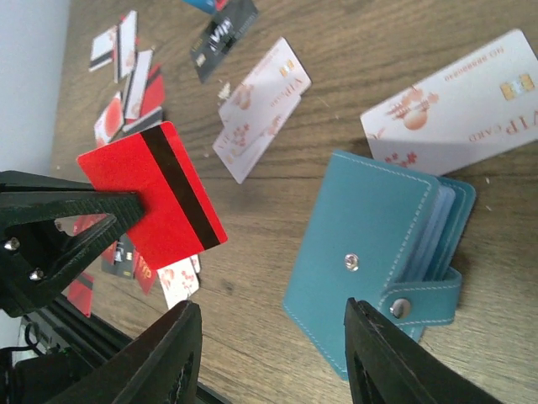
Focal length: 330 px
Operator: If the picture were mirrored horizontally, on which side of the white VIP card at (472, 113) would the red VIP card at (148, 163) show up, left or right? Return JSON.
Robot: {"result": "right"}
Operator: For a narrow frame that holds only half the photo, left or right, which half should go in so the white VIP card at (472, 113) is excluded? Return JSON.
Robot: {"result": "left"}
